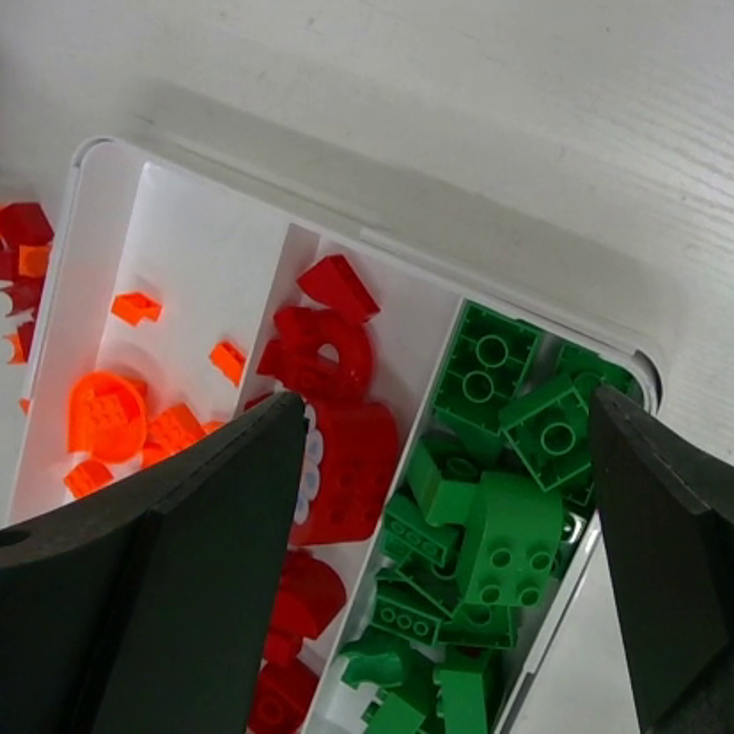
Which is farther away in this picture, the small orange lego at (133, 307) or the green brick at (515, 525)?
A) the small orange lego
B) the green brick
A)
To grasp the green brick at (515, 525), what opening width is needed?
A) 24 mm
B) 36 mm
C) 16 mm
B)
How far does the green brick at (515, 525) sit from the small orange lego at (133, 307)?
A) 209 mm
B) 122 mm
A)
